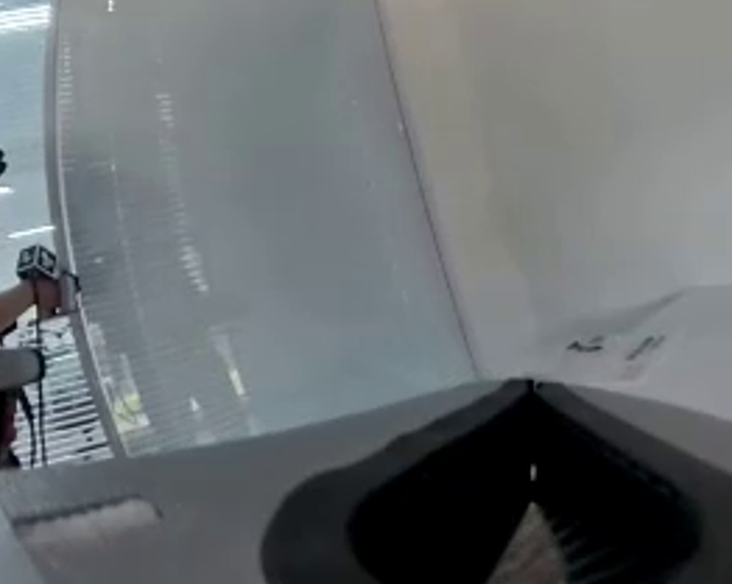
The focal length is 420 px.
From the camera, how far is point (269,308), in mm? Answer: 1296 mm
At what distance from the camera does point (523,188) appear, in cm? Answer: 130.2 cm
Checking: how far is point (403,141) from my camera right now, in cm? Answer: 134.8 cm
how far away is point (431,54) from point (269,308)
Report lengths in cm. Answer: 100.2 cm
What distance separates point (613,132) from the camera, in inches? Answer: 35.0 in
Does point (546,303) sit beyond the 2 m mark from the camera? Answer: no
